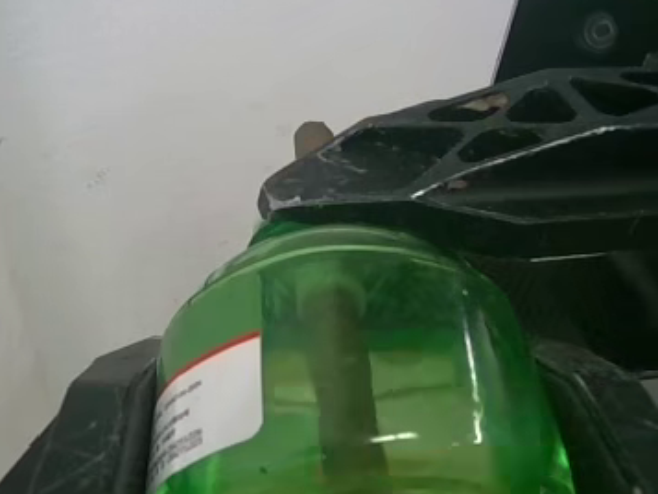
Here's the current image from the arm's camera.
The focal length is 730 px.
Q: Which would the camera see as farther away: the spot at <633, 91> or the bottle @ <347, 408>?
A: the spot at <633, 91>
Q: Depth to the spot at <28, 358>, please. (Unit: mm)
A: 176 millimetres
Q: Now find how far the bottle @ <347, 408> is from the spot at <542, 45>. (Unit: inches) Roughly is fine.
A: 5 inches
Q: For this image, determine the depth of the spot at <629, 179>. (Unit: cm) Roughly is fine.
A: 9 centimetres
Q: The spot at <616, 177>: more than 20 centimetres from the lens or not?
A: nope
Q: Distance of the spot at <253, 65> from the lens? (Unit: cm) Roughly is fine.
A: 28 centimetres
